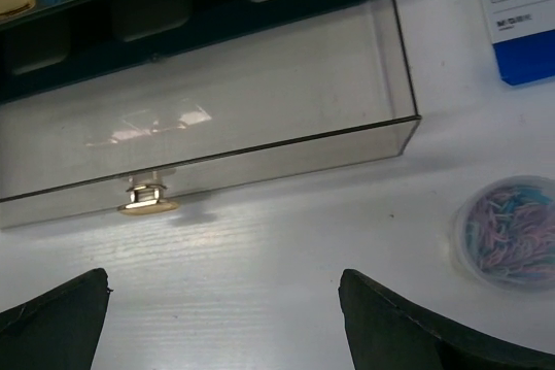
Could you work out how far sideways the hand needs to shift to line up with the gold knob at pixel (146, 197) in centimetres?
left 5.3
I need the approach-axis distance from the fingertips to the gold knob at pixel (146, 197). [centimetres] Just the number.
9.9
